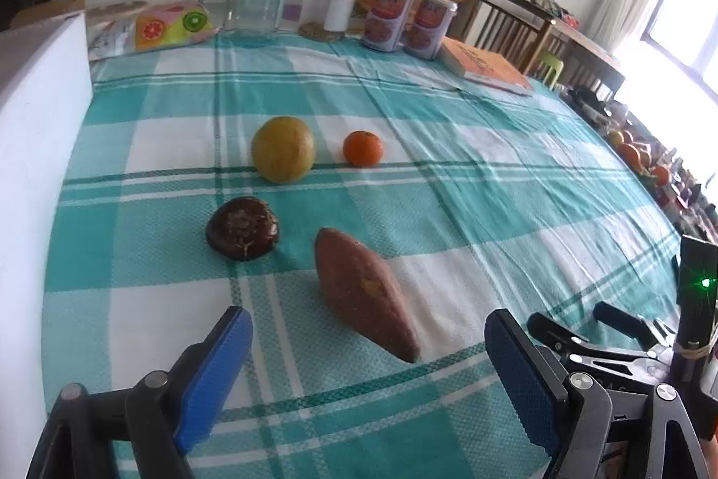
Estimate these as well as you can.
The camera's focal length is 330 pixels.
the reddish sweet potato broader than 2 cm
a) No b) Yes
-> b
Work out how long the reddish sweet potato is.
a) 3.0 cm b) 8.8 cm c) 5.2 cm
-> b
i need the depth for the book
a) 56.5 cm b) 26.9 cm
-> a
